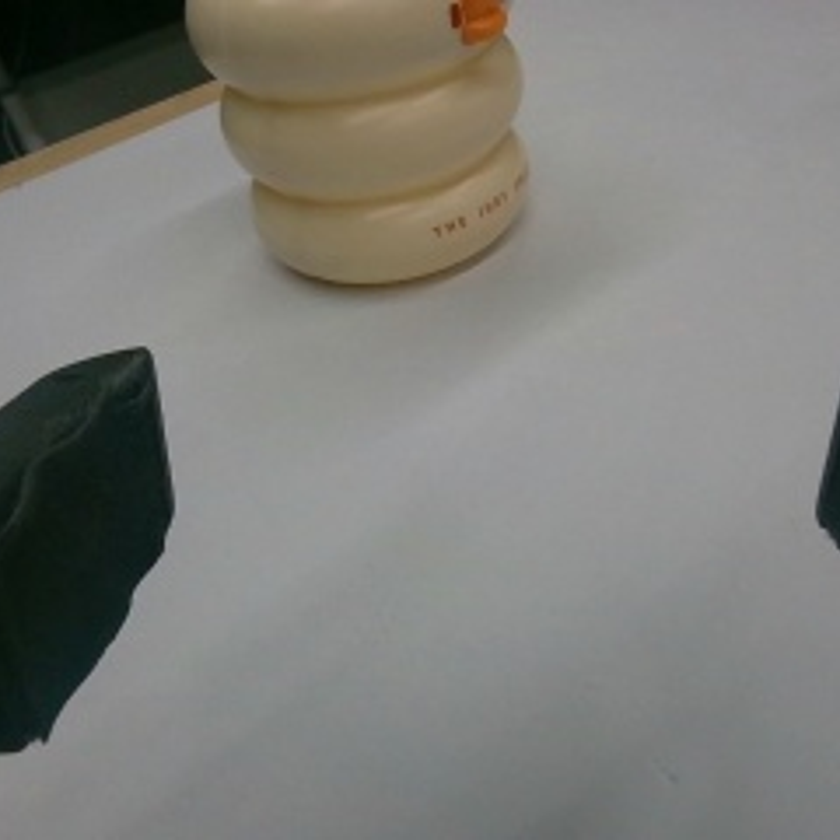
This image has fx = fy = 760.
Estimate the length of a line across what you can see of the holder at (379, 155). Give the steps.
Actual size ≈ 9.7 cm
Edge pixels: (229, 143), (519, 143)
Apparent size = 519 − 229 = 290 px
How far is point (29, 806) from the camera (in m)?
0.150
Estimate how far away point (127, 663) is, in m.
0.171
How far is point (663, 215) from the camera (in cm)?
27.6
